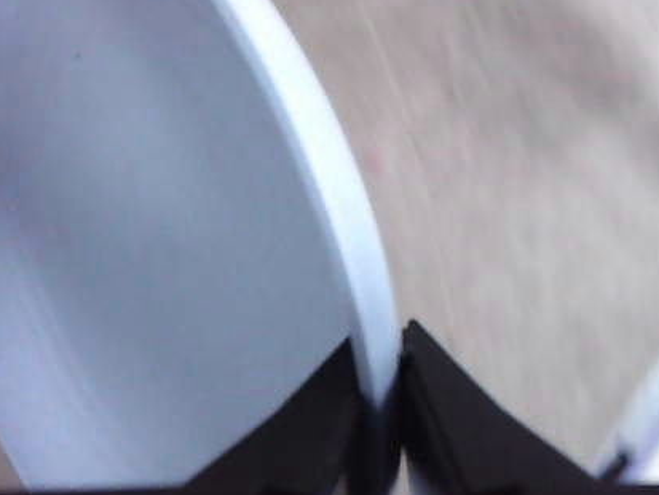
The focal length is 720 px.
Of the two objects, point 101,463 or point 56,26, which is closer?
point 56,26

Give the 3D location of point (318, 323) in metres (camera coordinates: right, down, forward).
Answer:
(-0.002, 0.015, 0.146)

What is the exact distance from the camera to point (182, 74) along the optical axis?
15.4 cm

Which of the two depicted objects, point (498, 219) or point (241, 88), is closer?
point (241, 88)

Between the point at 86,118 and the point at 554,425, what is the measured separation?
0.386 m

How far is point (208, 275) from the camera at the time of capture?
6.81 inches

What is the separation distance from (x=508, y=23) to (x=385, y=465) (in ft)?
1.653

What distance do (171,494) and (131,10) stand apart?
126 mm

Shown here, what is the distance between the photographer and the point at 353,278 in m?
0.101

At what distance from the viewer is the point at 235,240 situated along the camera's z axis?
0.161m

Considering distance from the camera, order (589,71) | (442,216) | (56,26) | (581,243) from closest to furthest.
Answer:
(56,26)
(442,216)
(581,243)
(589,71)

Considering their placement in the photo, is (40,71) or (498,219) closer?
(40,71)

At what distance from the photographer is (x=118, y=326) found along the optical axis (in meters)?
0.206

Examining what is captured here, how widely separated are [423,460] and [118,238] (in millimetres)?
120

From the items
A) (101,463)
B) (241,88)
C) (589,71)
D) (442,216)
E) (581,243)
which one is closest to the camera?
(241,88)

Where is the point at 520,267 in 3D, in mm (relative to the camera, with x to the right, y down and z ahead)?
(133, 14, 497)

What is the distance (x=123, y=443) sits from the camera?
0.207 metres

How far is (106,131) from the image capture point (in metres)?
0.182

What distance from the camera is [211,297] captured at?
17.5 centimetres

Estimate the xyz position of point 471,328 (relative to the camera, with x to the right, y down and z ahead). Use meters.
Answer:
(0.093, 0.053, 0.473)

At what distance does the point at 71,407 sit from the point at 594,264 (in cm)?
40.3

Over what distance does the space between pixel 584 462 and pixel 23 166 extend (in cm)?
40.0

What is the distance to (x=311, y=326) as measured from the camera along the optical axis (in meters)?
0.148
